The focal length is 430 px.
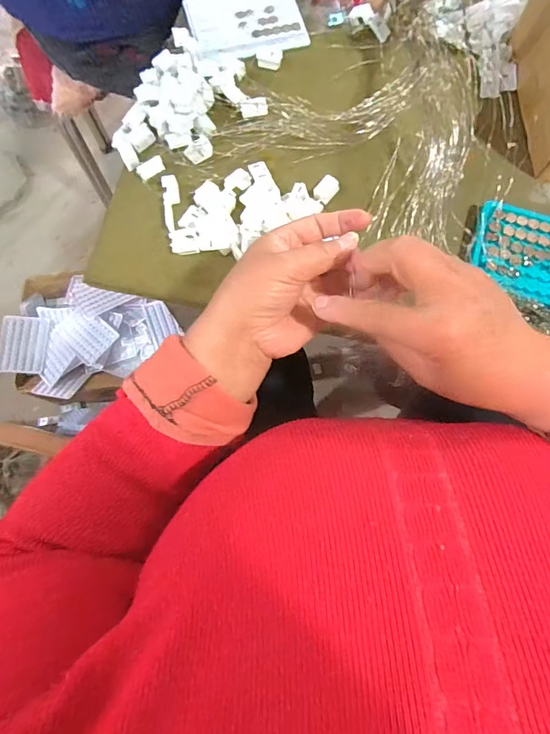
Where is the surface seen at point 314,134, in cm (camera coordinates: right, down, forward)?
(4.1, -23.2, 42.5)

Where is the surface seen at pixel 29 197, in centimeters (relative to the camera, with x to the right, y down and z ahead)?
(-73.3, -51.2, 132.2)

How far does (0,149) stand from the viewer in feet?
4.657

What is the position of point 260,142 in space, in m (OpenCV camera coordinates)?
(-0.014, -0.229, 0.437)

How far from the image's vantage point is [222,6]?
507 millimetres

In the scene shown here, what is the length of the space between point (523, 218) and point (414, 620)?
39.1 centimetres

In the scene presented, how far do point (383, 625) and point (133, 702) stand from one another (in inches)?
4.02

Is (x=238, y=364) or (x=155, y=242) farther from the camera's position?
(x=155, y=242)

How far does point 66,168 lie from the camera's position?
4.509 feet

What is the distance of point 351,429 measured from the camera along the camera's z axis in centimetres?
28.3

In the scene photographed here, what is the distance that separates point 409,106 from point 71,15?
564 mm

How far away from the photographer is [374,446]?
264mm

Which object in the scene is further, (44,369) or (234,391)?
(44,369)

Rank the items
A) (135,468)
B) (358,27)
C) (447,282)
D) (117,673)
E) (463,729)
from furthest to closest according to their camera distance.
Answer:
(358,27), (135,468), (447,282), (117,673), (463,729)

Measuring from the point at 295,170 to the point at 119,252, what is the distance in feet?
0.662

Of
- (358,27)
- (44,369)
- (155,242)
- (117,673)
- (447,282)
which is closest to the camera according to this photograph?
(117,673)

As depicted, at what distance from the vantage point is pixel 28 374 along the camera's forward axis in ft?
3.353

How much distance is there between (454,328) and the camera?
0.242 m

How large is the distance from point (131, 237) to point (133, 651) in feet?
1.209

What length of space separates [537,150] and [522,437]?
341 millimetres

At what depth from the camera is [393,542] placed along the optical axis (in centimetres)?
20.9

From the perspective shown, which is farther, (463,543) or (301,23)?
(301,23)

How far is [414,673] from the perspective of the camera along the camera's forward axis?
6.44 inches
